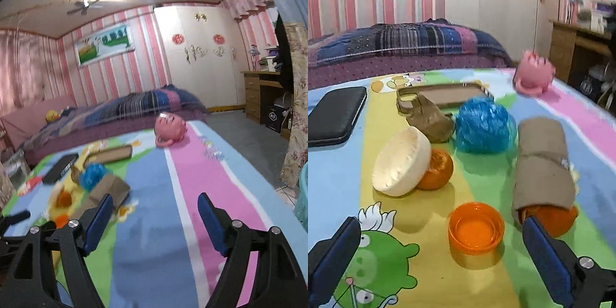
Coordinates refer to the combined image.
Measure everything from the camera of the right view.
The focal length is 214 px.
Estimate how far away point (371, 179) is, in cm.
19.6
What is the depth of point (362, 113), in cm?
30.2
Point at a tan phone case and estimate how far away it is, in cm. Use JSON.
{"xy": [448, 95], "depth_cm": 33.6}
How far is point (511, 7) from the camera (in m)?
1.987
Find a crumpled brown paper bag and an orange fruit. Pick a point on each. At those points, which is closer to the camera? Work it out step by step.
Crumpled brown paper bag: at (430, 118), depth ≈ 22.4 cm
Orange fruit: at (437, 170), depth ≈ 16.6 cm
Comparison: 16.6 < 22.4
Closer: orange fruit
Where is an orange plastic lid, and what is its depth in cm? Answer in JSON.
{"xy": [476, 233], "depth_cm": 15.1}
